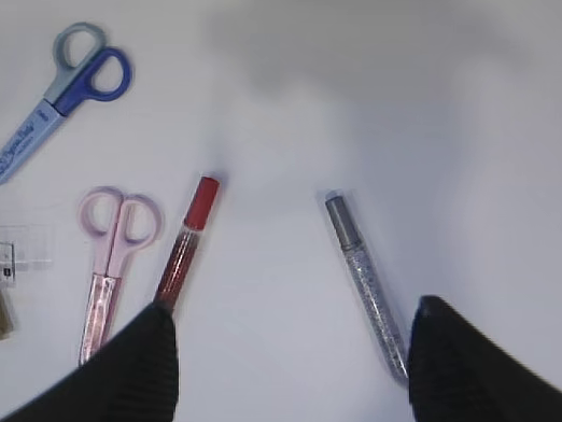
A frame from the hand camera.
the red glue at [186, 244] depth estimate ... 33.6 centimetres.
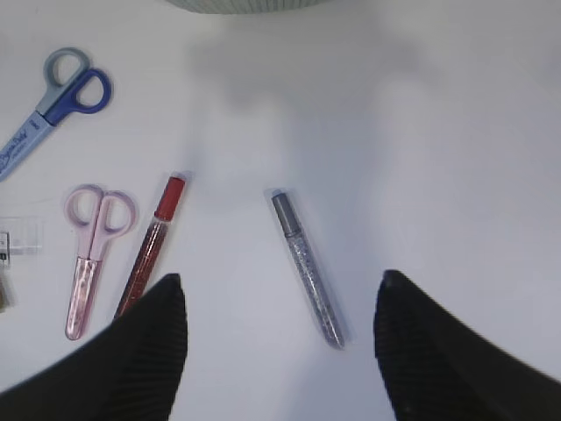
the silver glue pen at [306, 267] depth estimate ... 32.8 centimetres.
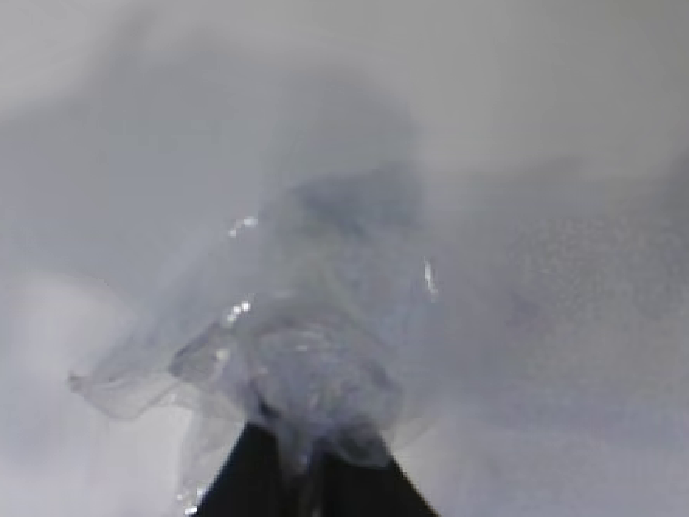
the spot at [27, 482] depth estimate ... 14.0 centimetres.
